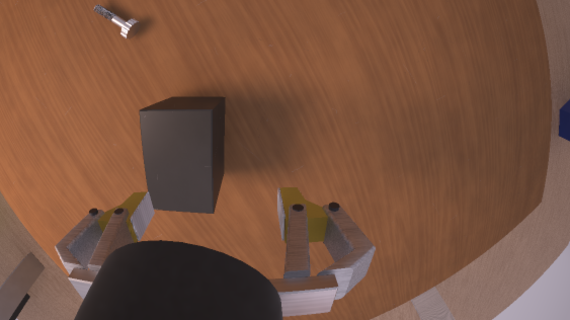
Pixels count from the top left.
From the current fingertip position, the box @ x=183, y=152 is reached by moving 2.6 centimetres left, 0.8 centimetres up and 4.8 centimetres forward.
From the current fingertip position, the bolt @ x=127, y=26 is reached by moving 8.8 centimetres left, 10.7 centimetres up and 10.8 centimetres forward.
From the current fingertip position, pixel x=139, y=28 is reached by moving 8.5 centimetres left, 10.6 centimetres up and 12.6 centimetres forward.
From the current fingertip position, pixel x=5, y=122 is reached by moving 32.5 centimetres left, 4.2 centimetres up and 12.6 centimetres forward.
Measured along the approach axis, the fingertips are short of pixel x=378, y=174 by 12.0 centimetres.
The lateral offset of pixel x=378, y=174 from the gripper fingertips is 15.8 centimetres right.
